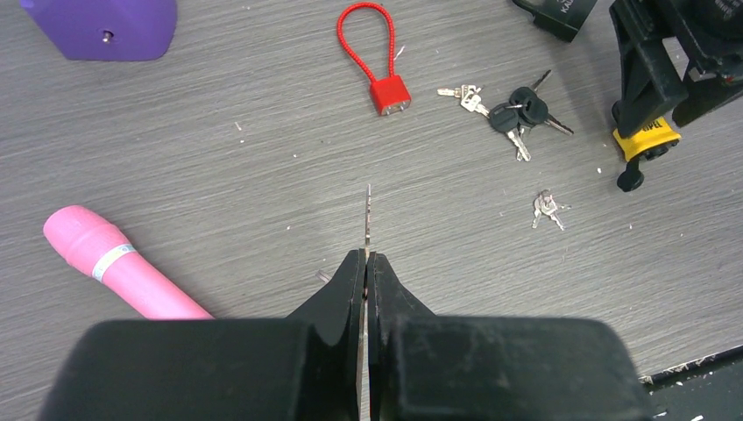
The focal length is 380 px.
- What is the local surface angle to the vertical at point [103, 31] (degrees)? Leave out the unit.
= 10
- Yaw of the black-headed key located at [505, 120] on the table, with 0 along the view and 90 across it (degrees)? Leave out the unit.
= 43
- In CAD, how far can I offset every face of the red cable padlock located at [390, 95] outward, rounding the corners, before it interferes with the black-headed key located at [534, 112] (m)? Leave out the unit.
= 0.107
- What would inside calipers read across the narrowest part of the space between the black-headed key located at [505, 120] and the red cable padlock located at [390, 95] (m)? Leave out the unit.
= 0.082
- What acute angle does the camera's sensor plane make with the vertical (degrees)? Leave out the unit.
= 75
